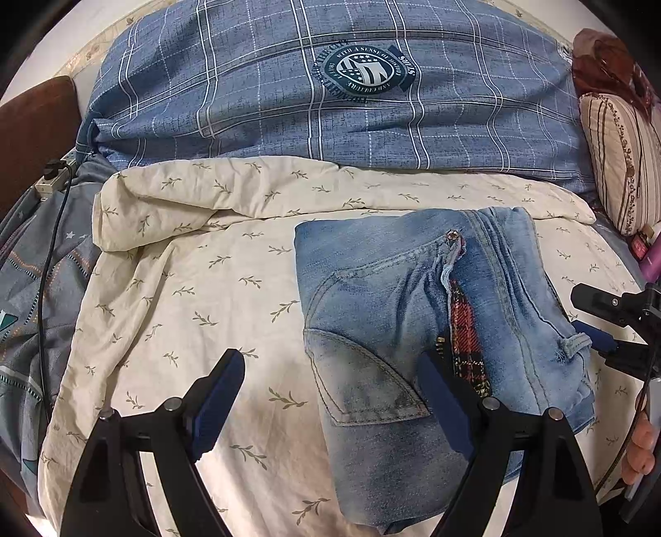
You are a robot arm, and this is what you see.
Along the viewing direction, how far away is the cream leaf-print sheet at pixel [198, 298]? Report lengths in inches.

Somewhere near 8.7 inches.

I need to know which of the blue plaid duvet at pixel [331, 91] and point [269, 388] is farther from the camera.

My answer is the blue plaid duvet at pixel [331, 91].

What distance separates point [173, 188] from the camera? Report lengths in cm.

Approximately 24.2 centimeters.

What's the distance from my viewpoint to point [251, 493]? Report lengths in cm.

The camera is 11.4 centimeters from point [251, 493].

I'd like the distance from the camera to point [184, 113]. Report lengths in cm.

Roughly 25.3 centimeters from the viewpoint.

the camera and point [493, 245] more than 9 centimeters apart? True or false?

true

